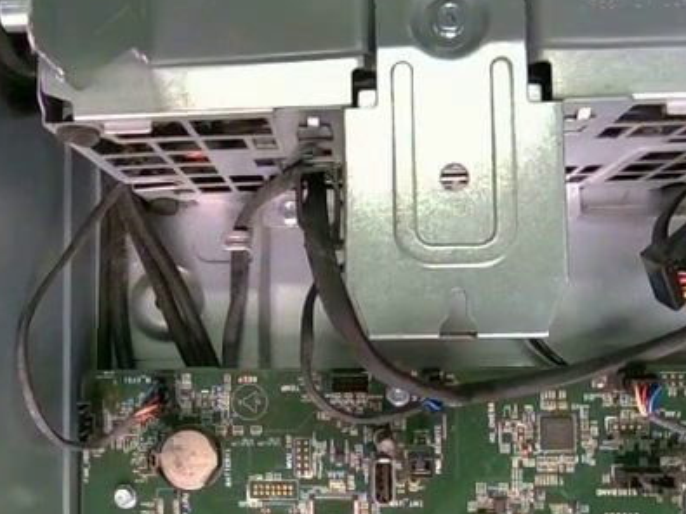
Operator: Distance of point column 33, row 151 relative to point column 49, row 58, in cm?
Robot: 11.7 cm
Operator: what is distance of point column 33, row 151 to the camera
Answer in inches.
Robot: 8.3 in
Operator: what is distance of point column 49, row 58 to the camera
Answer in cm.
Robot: 10.5 cm
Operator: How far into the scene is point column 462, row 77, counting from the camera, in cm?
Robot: 15.9 cm
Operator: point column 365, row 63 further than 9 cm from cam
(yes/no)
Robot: yes
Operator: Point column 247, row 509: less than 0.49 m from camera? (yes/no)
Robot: yes
